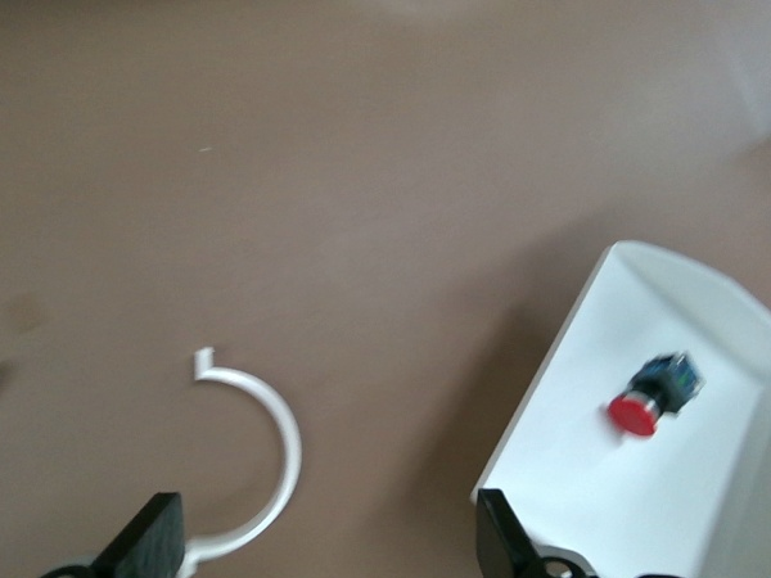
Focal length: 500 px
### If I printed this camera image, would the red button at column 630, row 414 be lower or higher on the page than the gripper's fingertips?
In the camera image, the red button at column 630, row 414 appears higher than the gripper's fingertips.

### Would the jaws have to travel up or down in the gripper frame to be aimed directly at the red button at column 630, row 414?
The gripper should go down.

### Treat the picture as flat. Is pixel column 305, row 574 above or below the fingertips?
In the picture, pixel column 305, row 574 is below the fingertips.

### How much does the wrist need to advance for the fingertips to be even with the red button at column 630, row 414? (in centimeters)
26.9cm.

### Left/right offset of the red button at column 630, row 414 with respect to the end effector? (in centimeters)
It's 24.5cm right.

